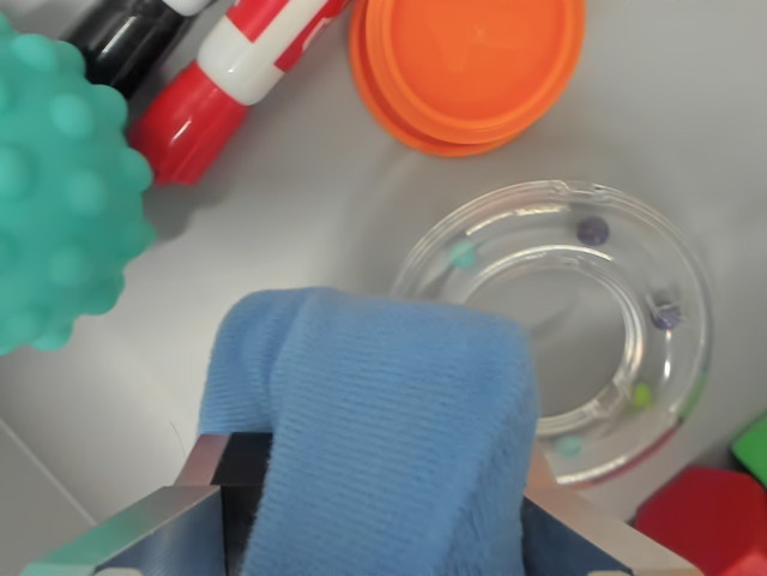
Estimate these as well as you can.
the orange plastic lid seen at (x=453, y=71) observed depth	117 mm
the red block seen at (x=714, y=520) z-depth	160 mm
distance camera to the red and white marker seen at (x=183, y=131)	135 mm
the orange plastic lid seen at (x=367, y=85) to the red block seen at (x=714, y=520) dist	141 mm
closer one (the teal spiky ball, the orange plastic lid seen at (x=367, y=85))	the teal spiky ball
